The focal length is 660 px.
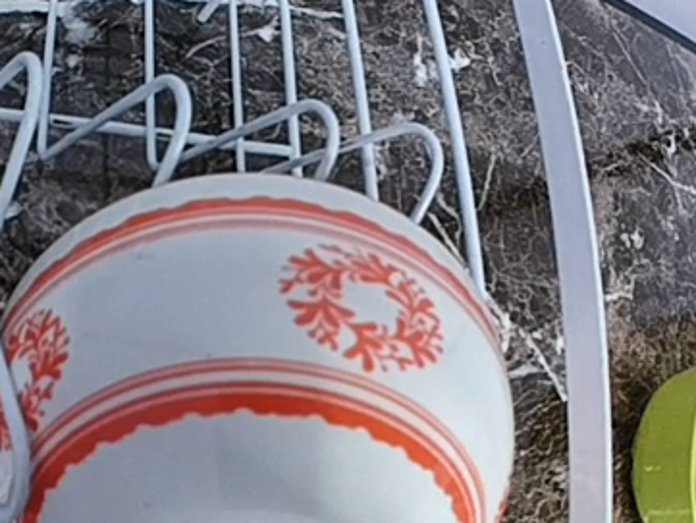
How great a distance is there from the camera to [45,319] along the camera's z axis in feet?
0.312

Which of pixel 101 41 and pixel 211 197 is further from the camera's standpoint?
pixel 101 41

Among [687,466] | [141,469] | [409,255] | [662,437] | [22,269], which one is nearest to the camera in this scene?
[141,469]

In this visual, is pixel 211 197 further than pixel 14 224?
No

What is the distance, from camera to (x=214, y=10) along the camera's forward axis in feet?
0.759

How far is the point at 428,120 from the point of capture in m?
0.284

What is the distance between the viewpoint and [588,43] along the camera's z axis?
0.391 m

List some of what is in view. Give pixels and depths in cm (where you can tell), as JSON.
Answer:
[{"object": "white wire dish rack", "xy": [571, 180]}, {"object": "red-and-white bowl", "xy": [253, 352], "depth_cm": 8.8}]

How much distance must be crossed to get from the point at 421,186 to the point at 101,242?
18.9 cm

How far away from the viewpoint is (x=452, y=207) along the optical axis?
0.280 meters

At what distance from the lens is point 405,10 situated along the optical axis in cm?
29.3

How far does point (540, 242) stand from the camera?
1.024ft

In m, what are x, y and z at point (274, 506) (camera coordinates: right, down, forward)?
(-0.009, 0.032, 0.082)

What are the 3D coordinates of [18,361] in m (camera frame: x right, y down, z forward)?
(-0.052, 0.016, 0.095)

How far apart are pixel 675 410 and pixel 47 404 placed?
0.300 meters

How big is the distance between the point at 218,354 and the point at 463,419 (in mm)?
40

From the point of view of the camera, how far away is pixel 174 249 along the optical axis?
0.094 m

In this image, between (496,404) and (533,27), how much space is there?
9.0 centimetres
